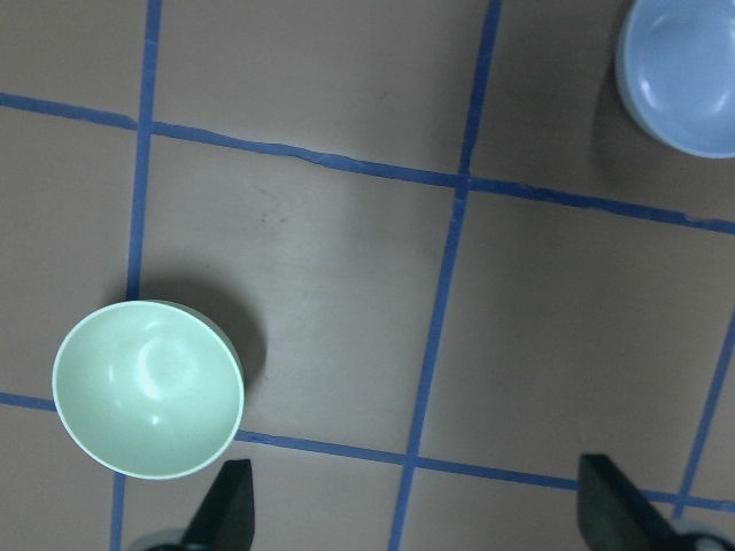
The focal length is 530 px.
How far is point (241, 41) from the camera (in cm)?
38.6
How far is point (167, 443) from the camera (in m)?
0.415
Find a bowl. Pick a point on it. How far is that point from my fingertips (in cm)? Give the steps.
Where the fingertips would meet: at (411, 468), depth ~ 16.0 cm
Bowl: at (149, 393), depth ~ 43.1 cm
Forward = object depth - fingertip depth = 43.1 - 16.0 = 27.1 cm
Right of the fingertips ~ -19.1 cm
Down from the fingertips ~ 3.6 cm
Distance = sqrt(forward**2 + right**2 + down**2) = sqrt(27.1**2 + (-19.1)**2 + 3.6**2) = 33.3 cm
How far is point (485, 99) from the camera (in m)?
0.396
